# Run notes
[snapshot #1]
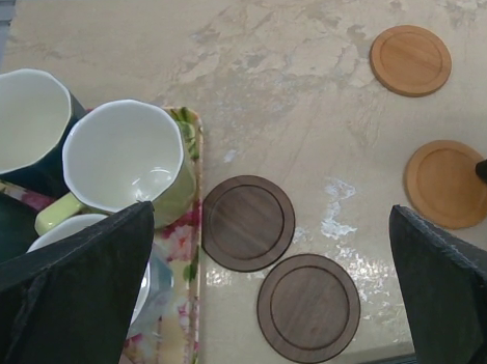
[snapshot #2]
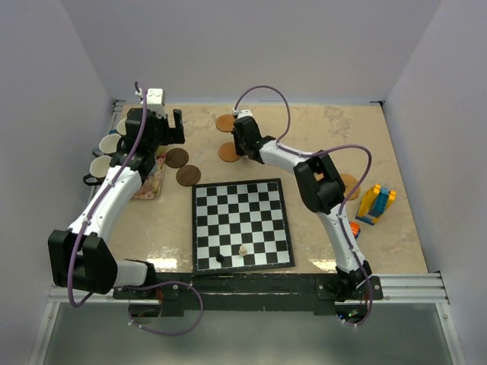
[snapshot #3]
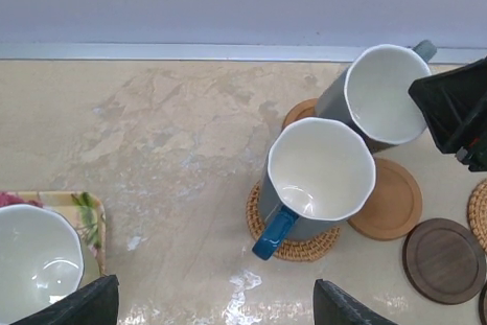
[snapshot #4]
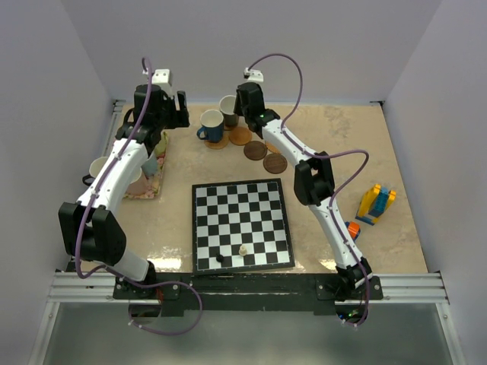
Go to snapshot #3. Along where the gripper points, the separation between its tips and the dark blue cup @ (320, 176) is 0.187 metres.
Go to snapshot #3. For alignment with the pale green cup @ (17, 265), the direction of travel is left.
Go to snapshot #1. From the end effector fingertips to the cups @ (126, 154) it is 0.226 metres.
